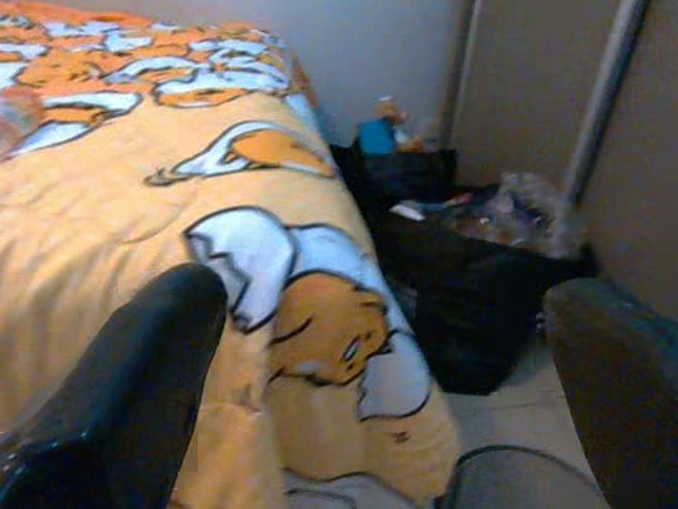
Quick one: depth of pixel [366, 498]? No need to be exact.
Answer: approx. 58 centimeters
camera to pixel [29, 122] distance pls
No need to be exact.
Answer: approx. 60 centimeters
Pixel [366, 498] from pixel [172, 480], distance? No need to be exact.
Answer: approx. 56 centimeters
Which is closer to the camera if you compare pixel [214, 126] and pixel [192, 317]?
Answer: pixel [192, 317]
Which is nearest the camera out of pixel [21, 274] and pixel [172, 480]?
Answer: pixel [172, 480]
